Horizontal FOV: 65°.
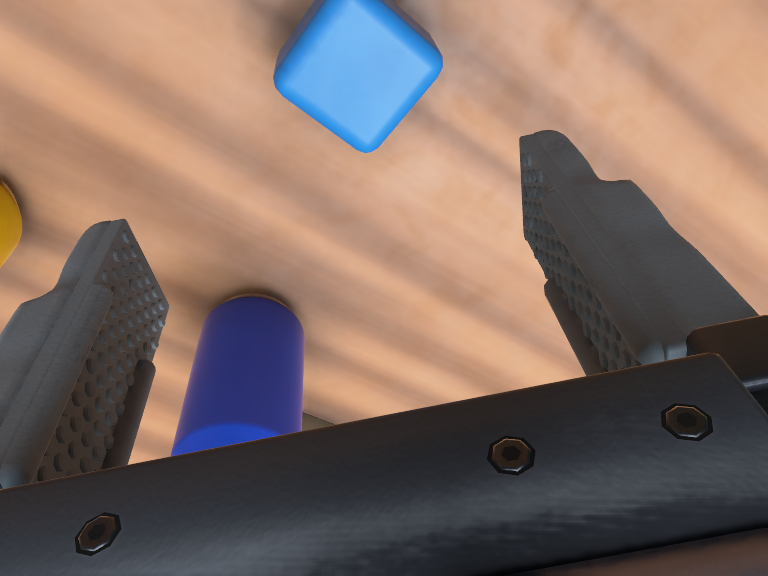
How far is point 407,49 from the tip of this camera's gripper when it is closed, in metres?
0.121

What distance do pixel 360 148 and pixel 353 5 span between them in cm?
5.8

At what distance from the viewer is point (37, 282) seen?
0.336 m

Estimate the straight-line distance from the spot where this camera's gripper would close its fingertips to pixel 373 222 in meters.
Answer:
0.181

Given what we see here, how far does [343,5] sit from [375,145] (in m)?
0.058

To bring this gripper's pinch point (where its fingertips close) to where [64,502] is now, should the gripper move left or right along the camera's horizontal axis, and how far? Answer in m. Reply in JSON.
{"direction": "left", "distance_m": 0.022}

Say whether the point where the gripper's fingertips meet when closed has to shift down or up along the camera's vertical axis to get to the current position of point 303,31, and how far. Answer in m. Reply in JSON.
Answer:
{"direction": "up", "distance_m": 0.086}

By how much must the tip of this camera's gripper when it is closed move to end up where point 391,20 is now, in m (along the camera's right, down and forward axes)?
(0.016, -0.088, 0.083)

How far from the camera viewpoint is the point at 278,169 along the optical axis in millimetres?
309

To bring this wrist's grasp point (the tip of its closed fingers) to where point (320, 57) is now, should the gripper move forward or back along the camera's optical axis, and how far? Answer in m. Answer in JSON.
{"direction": "forward", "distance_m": 0.087}

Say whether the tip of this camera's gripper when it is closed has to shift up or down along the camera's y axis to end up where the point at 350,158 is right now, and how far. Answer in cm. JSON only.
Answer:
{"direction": "up", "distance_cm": 5.0}

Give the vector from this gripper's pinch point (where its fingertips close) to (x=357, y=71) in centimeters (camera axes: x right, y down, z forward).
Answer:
(0.2, -7.1, 9.2)

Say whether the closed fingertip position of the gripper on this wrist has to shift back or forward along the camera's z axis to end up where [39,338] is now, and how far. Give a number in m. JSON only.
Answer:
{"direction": "back", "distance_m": 0.043}

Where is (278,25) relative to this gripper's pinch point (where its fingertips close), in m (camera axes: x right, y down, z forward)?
(-0.034, -0.101, 0.116)

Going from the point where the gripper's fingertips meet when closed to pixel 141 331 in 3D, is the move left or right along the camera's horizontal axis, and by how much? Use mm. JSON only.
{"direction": "left", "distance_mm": 43}

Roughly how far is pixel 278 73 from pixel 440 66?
0.066 metres

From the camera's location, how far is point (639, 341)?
86 millimetres

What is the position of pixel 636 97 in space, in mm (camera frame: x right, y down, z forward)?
(126, -95, 302)

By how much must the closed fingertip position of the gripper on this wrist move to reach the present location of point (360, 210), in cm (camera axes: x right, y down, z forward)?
(0.0, -2.6, 17.5)

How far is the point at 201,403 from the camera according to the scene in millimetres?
280
